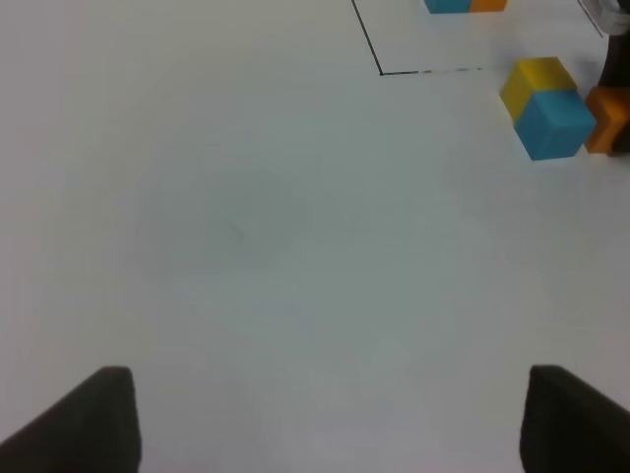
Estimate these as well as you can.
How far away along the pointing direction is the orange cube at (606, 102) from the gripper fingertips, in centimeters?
Projected onto the approach axis, the distance from the fingertips to the orange cube at (606, 102) comes to 37.5cm.

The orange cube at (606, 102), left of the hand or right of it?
To center on the orange cube at (606, 102), the arm must translate right.

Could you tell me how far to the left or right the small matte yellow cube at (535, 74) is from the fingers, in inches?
Taken left-right from the claw, the small matte yellow cube at (535, 74) is located 6.8in right.

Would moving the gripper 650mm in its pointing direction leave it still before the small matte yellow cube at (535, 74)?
no

